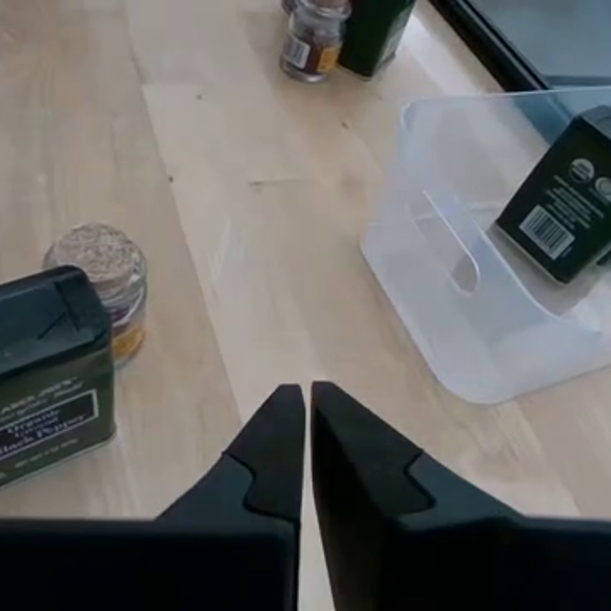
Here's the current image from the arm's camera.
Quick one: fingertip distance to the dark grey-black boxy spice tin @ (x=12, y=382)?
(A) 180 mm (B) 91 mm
B
